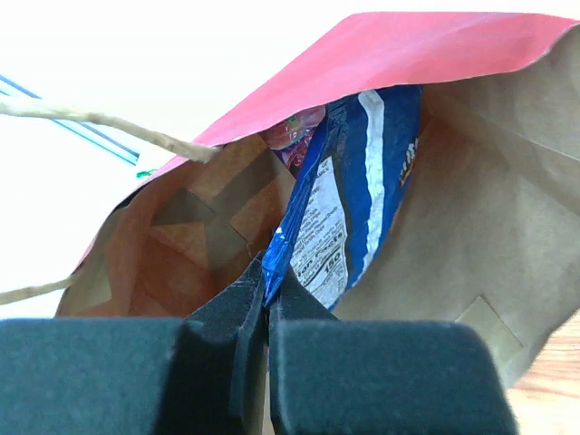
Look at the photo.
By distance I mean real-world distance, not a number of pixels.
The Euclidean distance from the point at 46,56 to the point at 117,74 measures 9.8 centimetres.
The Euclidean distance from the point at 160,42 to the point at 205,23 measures 7.6 centimetres.
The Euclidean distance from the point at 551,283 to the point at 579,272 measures 1.8 centimetres.
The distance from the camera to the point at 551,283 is 25.1 centimetres.
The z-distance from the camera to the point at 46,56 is 50.8 centimetres.
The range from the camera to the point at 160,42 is 45.6 centimetres.
